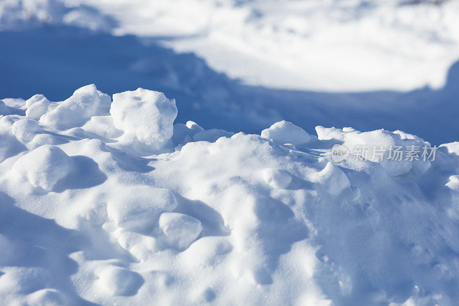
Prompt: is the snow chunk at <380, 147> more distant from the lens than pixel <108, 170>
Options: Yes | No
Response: Yes

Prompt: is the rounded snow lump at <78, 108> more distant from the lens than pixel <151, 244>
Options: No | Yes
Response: Yes

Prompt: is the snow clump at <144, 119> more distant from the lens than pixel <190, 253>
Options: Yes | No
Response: Yes

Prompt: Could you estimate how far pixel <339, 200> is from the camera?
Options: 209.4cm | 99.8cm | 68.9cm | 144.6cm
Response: 144.6cm

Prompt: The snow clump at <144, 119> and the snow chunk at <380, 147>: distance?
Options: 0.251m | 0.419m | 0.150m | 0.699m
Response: 0.699m

